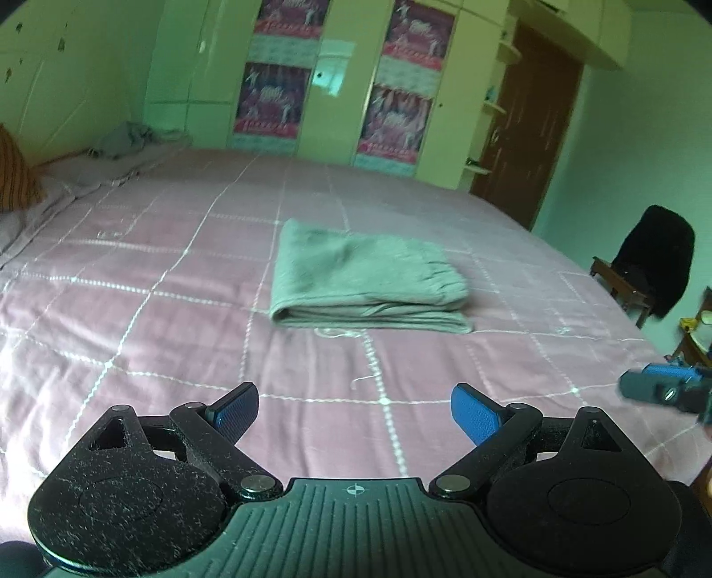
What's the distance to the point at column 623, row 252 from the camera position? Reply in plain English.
Looks like 65.5 inches.
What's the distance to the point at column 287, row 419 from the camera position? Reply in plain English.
Looks like 13.0 inches.
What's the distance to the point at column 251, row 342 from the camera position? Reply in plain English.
Looks like 16.1 inches.
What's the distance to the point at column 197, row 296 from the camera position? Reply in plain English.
Looks like 17.5 inches.
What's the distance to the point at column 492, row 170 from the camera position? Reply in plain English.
Looks like 93.5 inches.
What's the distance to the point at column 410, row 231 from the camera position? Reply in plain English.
Looks like 35.3 inches.
